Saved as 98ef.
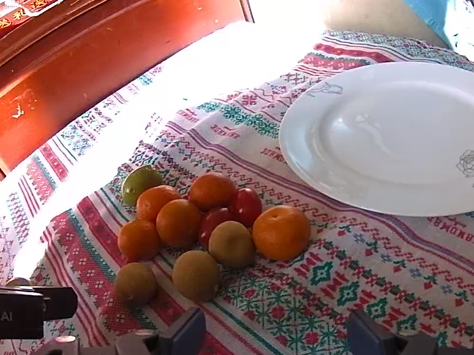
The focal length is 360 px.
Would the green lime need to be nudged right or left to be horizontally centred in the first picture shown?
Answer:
Right
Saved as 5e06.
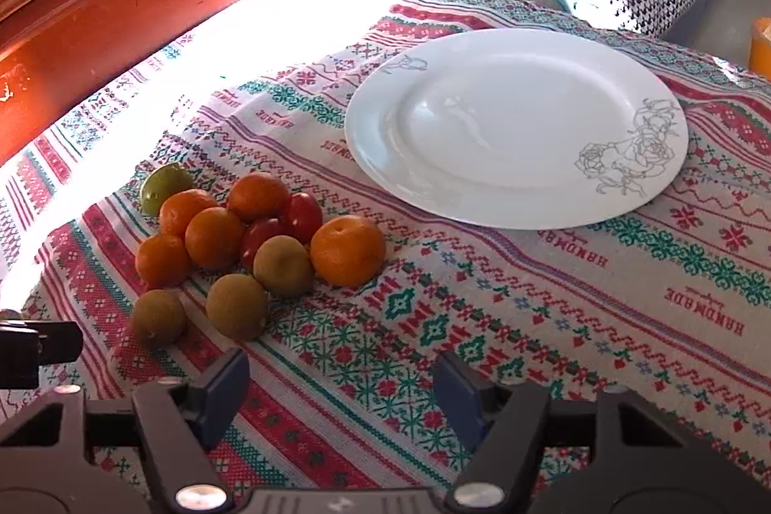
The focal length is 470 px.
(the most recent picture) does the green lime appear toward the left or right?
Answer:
Left
